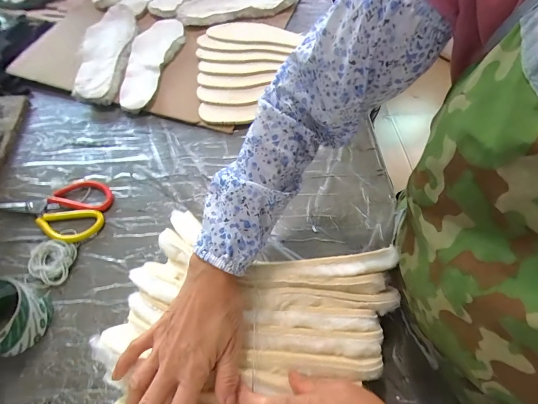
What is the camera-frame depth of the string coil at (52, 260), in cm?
44.5
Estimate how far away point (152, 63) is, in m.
0.63
